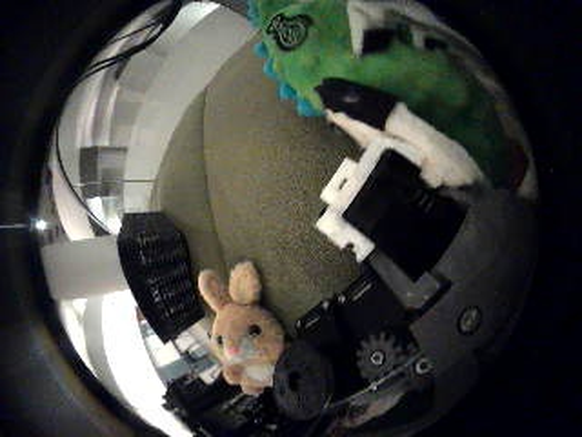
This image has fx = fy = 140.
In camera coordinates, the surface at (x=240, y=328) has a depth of 10.2 cm.
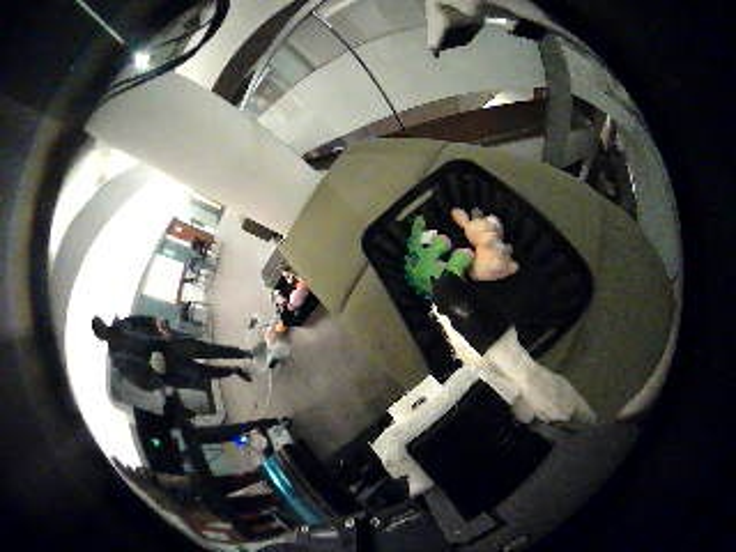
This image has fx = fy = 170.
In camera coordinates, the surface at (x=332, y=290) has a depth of 59.5 cm.
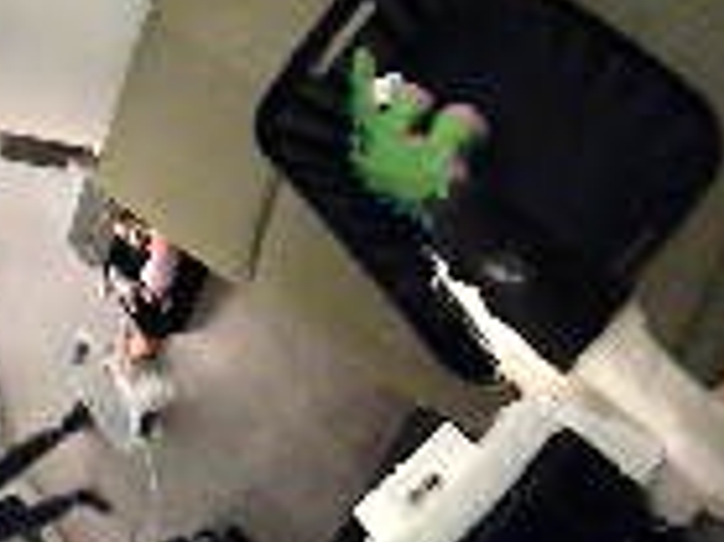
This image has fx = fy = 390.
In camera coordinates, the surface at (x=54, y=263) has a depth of 203.0 cm.
